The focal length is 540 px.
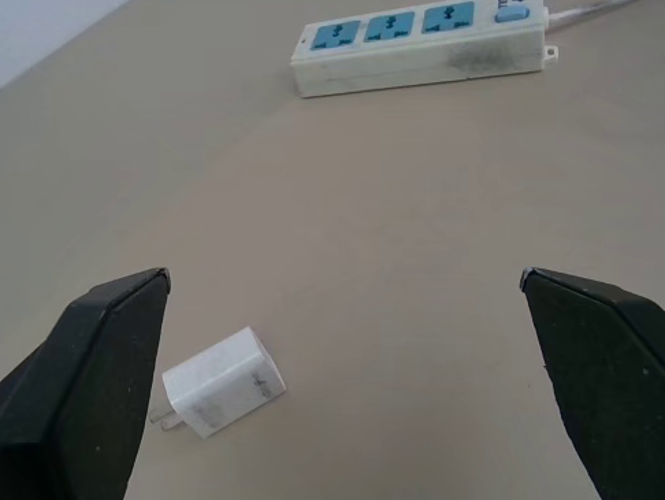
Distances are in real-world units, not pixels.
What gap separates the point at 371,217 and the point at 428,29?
0.143 meters

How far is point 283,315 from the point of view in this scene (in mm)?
282

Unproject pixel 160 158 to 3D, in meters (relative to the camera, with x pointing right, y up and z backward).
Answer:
(-0.133, 0.071, -0.408)

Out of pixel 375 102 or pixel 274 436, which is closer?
pixel 274 436

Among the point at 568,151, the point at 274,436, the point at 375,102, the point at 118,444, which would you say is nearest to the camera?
the point at 118,444

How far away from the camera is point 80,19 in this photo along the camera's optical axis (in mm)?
619

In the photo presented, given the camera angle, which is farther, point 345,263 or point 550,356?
point 345,263

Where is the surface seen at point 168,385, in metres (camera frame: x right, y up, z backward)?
(-0.069, -0.057, -0.222)

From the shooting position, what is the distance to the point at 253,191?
1.163 feet

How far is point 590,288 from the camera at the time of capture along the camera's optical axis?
8.5 cm

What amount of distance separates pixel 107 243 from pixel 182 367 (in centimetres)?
16.9

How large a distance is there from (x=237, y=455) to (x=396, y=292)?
0.356 feet

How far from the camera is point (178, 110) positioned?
44.4 centimetres

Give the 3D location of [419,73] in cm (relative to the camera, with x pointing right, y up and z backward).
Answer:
(5.8, 12.0, -37.0)

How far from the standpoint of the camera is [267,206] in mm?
340

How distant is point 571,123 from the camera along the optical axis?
0.316 metres

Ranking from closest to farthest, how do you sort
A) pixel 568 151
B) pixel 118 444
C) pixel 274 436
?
pixel 118 444 → pixel 274 436 → pixel 568 151

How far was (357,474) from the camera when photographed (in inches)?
8.63

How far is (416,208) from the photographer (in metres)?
0.307

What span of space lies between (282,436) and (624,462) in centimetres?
18.4

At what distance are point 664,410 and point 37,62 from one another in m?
0.703

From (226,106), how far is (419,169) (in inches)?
7.21

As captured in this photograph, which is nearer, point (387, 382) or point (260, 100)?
point (387, 382)
